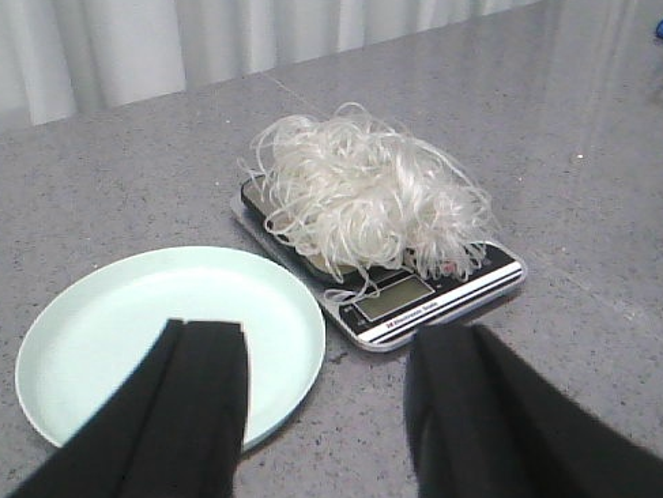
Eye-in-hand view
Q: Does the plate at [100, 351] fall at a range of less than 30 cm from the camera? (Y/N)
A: N
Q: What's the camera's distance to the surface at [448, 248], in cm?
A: about 44.0 cm
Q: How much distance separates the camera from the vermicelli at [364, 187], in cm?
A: about 43.0 cm
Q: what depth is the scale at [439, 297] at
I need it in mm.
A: about 448 mm
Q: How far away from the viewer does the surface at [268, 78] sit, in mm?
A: about 782 mm
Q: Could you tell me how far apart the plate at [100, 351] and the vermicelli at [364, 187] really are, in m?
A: about 0.197 m
